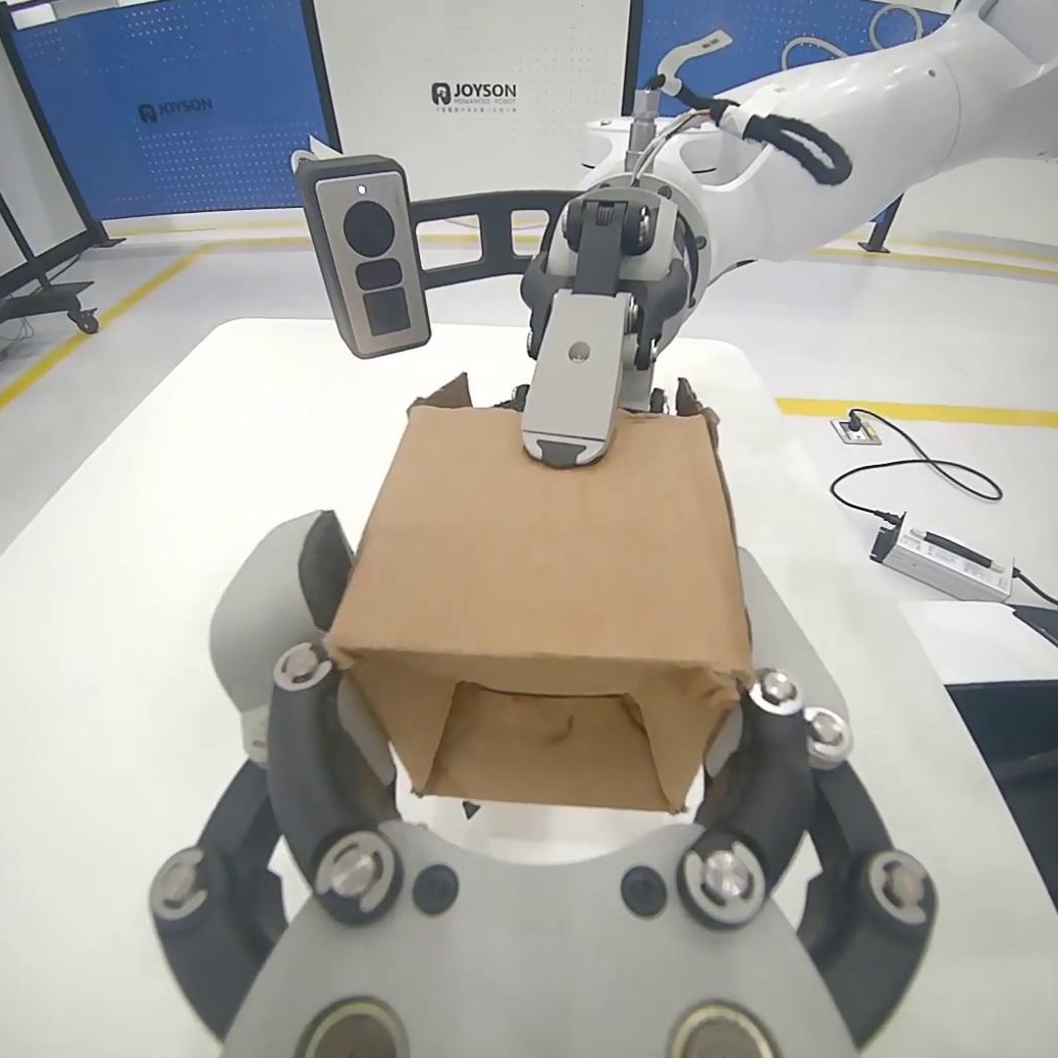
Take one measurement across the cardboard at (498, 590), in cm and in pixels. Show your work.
Real size ≈ 7.9 cm
Edge pixels: (347, 586), (743, 598)
Size in pixels = √((743 - 347)² + (598 - 586)²) = 396 px
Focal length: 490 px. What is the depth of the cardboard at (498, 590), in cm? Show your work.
Depth = focal length × real size / size in pixels = 490 × 7.9 / 396 = 9.8 cm
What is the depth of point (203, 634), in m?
0.274
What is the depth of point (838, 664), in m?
0.282
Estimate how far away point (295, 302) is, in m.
2.038
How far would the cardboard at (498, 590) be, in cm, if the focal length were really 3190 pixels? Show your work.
Depth = focal length × real size / size in pixels = 3190 × 7.9 / 396 = 63.6 cm
